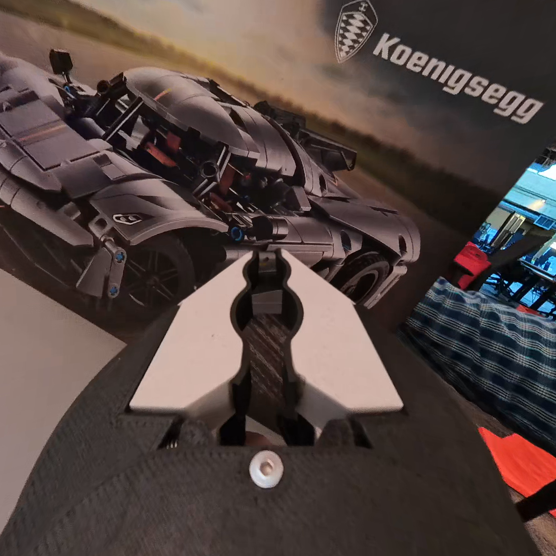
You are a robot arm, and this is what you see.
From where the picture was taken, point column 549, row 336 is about 0.273 meters away.
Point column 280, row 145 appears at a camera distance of 0.134 meters.
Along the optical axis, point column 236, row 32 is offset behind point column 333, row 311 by 0.029 meters.
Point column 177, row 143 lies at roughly 0.146 meters from the camera.
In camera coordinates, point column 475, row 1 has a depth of 0.101 meters.
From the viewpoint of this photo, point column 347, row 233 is 0.141 meters away.
